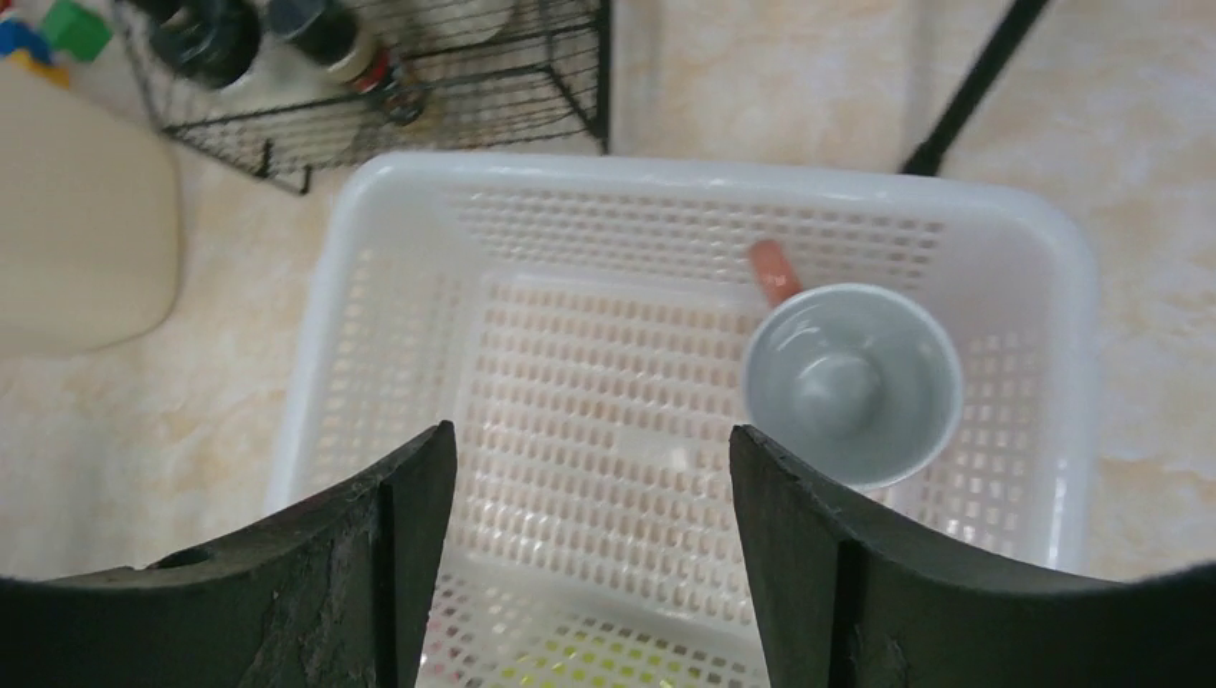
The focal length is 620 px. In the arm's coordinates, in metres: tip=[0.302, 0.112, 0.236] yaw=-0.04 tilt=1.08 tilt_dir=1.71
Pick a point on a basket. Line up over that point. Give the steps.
Basket: at (538, 308)
Spot straight below the gripper: (719, 450)
Offset right in the image: about -0.115 m
Offset up in the image: about 0.091 m
Image right, in the arm's axes = (cos(yaw), sin(yaw)) = (cos(-0.04), sin(-0.04)) = (0.999, -0.040)
Image up, in the arm's axes = (-sin(yaw), cos(yaw)) = (0.040, 0.999)
Move = offset right * image right + offset up * image up = -0.115 * (0.999, -0.040) + 0.091 * (0.040, 0.999) = (-0.111, 0.096) m
New position = tip + move = (0.302, 0.112) + (-0.111, 0.096) = (0.191, 0.208) m
Distance to move = sqrt((-0.111)^2 + 0.096^2) = 0.147 m
Lined up already (within 0.02 m)? 0.147 >= 0.02, so no
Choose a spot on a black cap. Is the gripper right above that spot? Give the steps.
Black cap: at (208, 49)
Spot straight below the gripper: (719, 450)
Offset right in the image: about -0.239 m
Offset up in the image: about 0.206 m
Image right, in the arm's axes = (cos(yaw), sin(yaw)) = (cos(-0.04), sin(-0.04)) = (0.999, -0.040)
Image up, in the arm's axes = (-sin(yaw), cos(yaw)) = (0.040, 0.999)
Move = offset right * image right + offset up * image up = -0.239 * (0.999, -0.040) + 0.206 * (0.040, 0.999) = (-0.231, 0.215) m
New position = tip + move = (0.302, 0.112) + (-0.231, 0.215) = (0.071, 0.327) m
Distance to move = sqrt((-0.231)^2 + 0.215^2) = 0.316 m
Lined up (within 0.02 m)? 0.316 >= 0.02, so no
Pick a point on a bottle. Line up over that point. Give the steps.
Bottle: at (306, 32)
Spot straight below the gripper: (719, 450)
Offset right in the image: about -0.180 m
Offset up in the image: about 0.206 m
Image right, in the arm's axes = (cos(yaw), sin(yaw)) = (cos(-0.04), sin(-0.04)) = (0.999, -0.040)
Image up, in the arm's axes = (-sin(yaw), cos(yaw)) = (0.040, 0.999)
Move = offset right * image right + offset up * image up = -0.180 * (0.999, -0.040) + 0.206 * (0.040, 0.999) = (-0.172, 0.213) m
New position = tip + move = (0.302, 0.112) + (-0.172, 0.213) = (0.130, 0.325) m
Distance to move = sqrt((-0.172)^2 + 0.213^2) = 0.274 m
Lined up already (within 0.02 m)? 0.274 >= 0.02, so no
